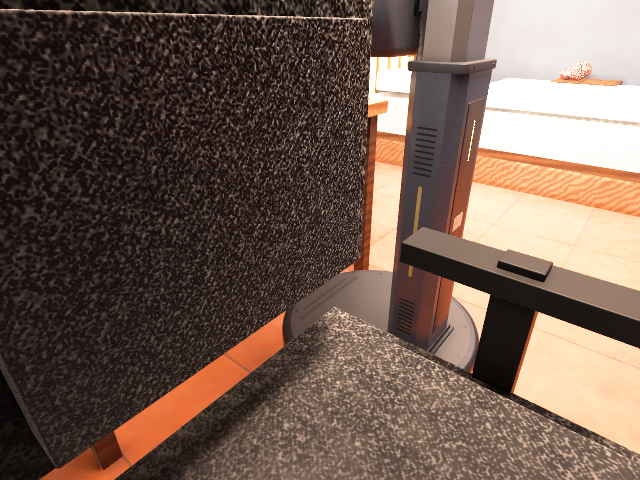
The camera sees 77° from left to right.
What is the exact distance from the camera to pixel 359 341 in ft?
1.747

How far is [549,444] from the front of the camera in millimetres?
399

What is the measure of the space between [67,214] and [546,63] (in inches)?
184.46

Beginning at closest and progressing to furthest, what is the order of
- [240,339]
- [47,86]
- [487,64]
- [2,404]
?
[47,86] → [2,404] → [240,339] → [487,64]

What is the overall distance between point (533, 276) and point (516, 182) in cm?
253.2

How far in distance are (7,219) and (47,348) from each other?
3.14 inches

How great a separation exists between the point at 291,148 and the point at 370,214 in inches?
53.60

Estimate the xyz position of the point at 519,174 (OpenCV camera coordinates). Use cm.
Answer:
(131.7, -43.2, 265.4)

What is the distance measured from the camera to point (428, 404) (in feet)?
1.452

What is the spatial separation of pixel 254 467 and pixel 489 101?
2.815m

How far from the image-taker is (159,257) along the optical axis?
27.1 cm

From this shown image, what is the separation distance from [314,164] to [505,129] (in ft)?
8.712

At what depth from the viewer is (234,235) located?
1.047 feet

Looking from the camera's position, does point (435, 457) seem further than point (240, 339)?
Yes

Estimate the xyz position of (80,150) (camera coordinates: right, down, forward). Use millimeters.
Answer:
(-128, -48, 214)

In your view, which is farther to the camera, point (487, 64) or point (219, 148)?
point (487, 64)

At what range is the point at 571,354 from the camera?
1350mm

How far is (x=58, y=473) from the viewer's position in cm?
99.6

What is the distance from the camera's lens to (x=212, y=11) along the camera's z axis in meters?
0.292

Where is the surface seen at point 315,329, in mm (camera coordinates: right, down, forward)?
(-7, 138, 622)

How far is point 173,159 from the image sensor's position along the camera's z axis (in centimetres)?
25.8

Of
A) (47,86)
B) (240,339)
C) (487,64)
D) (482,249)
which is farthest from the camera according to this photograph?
(487,64)

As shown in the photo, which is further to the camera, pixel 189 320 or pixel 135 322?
pixel 189 320
